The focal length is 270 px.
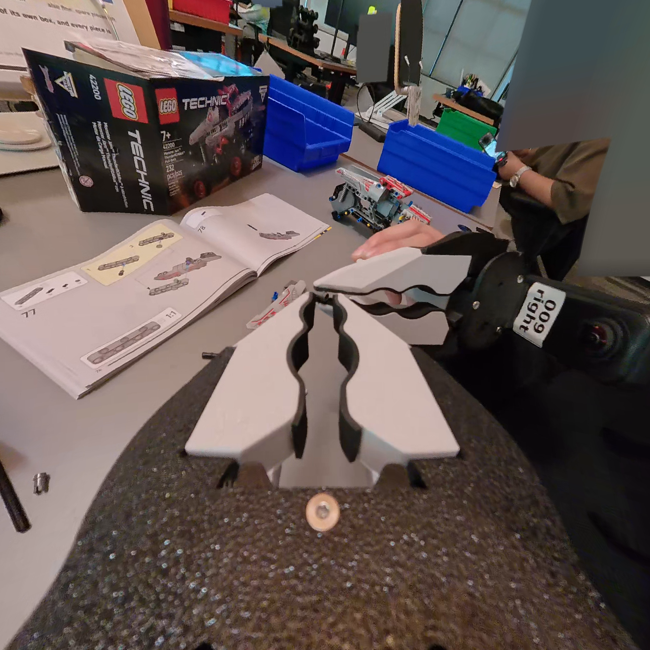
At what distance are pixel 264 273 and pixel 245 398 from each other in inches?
10.90

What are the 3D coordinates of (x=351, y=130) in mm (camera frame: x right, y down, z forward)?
(62, -461, 646)

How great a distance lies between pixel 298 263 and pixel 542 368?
29.1cm

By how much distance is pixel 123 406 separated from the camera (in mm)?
197

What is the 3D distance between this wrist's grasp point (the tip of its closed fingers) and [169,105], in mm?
306

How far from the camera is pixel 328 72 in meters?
2.907

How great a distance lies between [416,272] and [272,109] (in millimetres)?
532

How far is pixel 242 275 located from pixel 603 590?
34.9 centimetres

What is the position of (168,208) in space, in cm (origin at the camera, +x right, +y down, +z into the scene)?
(-20.1, -15.0, 35.1)

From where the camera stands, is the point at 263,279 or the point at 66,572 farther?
the point at 263,279

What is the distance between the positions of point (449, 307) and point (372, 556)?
18.7 cm

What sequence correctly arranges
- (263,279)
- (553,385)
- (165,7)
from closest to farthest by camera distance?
1. (553,385)
2. (263,279)
3. (165,7)

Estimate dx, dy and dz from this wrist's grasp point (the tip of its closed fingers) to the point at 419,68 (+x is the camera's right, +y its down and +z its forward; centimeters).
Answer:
(39.2, -104.6, 97.4)

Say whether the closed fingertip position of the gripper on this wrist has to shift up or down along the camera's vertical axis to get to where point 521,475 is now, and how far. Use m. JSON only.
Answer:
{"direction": "down", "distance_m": 0.047}

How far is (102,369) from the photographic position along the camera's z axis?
205 mm

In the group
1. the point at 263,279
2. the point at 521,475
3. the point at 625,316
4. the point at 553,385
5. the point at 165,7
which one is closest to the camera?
the point at 521,475

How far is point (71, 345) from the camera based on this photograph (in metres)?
0.212

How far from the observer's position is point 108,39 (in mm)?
325

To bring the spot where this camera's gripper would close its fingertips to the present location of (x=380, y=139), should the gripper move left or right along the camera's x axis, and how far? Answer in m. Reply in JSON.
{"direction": "right", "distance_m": 0.193}

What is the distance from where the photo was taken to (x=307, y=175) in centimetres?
57.8

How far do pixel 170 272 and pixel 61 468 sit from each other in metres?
0.182

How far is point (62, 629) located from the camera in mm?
40

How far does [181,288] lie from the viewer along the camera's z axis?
27.3cm

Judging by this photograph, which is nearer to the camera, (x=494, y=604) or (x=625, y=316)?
(x=494, y=604)

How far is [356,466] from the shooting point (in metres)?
0.215

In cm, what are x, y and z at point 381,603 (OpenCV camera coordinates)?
(0.8, 4.1, 4.0)

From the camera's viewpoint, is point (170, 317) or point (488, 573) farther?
point (170, 317)
